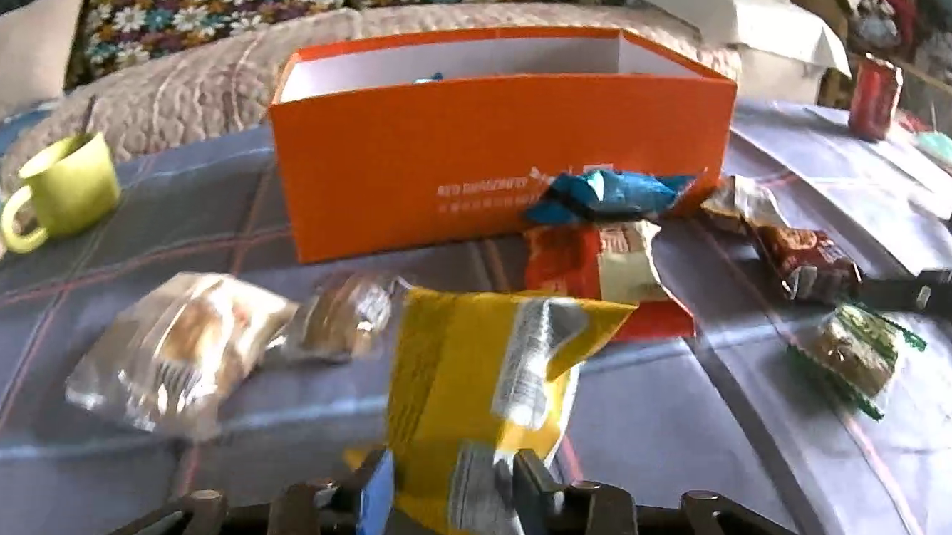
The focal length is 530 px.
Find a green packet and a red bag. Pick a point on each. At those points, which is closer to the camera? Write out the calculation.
Green packet: at (849, 355), depth ~ 21.9 cm
Red bag: at (596, 273), depth ~ 25.3 cm
Depths: 21.9 < 25.3
Closer to the camera: green packet
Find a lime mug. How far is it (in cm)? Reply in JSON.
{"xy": [69, 191], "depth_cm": 35.4}
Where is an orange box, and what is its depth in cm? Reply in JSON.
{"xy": [504, 155], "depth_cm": 28.7}
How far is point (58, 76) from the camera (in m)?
0.972
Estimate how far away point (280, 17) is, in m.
1.076
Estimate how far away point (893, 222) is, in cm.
35.5
